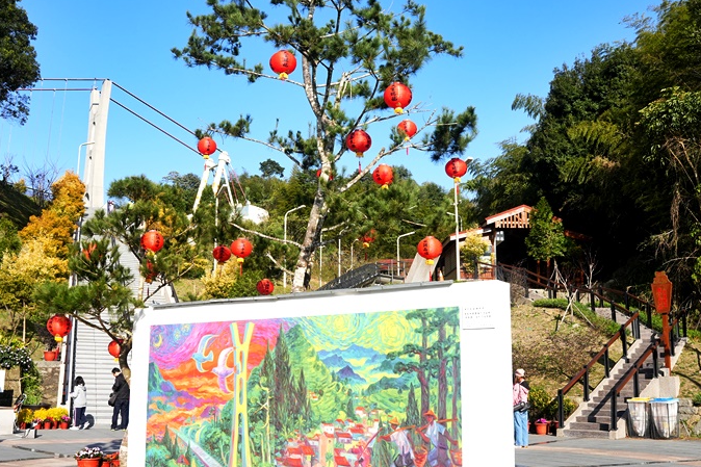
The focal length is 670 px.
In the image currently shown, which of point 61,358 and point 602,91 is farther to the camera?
point 602,91

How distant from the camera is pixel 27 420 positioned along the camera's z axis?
56.8ft

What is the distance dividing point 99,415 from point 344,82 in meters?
13.4

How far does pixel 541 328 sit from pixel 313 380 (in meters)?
16.7

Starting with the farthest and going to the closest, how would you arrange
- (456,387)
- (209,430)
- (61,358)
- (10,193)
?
1. (10,193)
2. (61,358)
3. (209,430)
4. (456,387)

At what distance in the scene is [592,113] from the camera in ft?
105

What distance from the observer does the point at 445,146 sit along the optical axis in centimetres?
1203

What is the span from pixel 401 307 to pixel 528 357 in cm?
1500

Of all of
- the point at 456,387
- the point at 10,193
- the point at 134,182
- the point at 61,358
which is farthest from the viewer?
the point at 10,193

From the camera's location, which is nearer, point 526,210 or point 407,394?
point 407,394

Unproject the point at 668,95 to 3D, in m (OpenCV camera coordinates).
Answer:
(10.89, -4.74, 22.88)

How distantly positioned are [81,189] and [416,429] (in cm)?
3315

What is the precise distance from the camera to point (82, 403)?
17.7 metres

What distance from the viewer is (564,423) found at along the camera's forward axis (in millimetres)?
16018

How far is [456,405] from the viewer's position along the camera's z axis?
6.03 m

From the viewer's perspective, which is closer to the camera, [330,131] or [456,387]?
[456,387]

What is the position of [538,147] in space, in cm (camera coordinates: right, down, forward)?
(918, -422, 3264)

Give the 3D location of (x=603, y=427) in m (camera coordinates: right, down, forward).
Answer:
(5.88, 4.51, 15.41)

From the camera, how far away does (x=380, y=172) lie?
1091 cm

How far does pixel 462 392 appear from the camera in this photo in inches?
236

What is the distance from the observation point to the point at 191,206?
1076 cm

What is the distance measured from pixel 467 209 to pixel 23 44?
26735mm

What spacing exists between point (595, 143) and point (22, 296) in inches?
978
